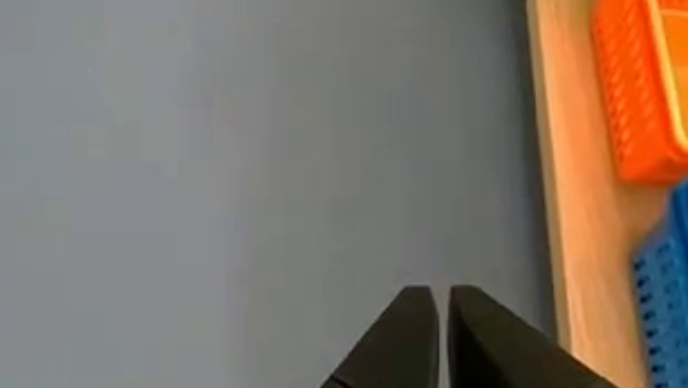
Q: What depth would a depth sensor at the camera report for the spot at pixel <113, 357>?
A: Its depth is about 30.4 cm.
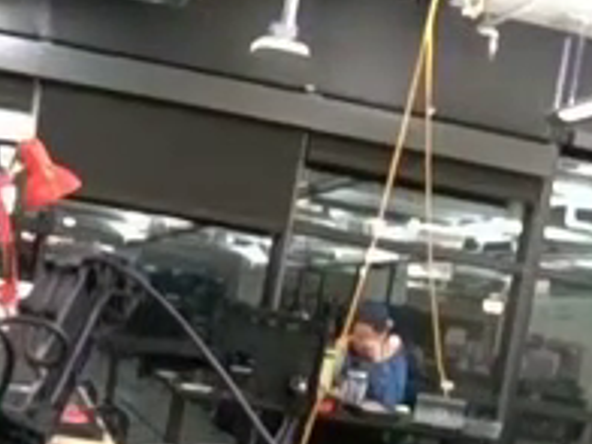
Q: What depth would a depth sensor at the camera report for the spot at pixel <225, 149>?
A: Its depth is about 403.6 cm.
